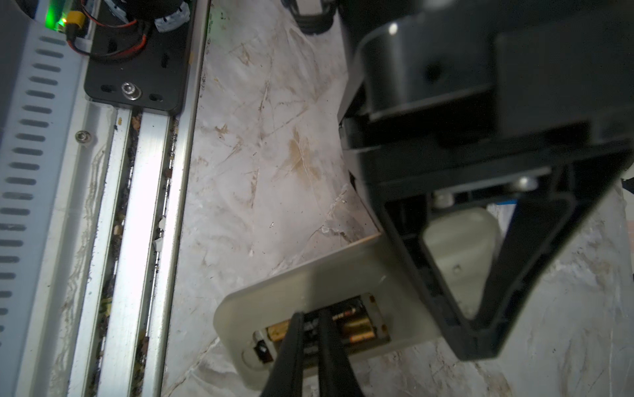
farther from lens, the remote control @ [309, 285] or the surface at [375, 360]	The surface at [375, 360].
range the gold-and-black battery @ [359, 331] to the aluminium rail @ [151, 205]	8 in.
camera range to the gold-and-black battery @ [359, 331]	4 in.
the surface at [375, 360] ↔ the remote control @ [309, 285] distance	8 in.
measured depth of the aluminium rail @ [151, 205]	8 in.
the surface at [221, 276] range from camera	8 in.
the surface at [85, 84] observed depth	7 in.
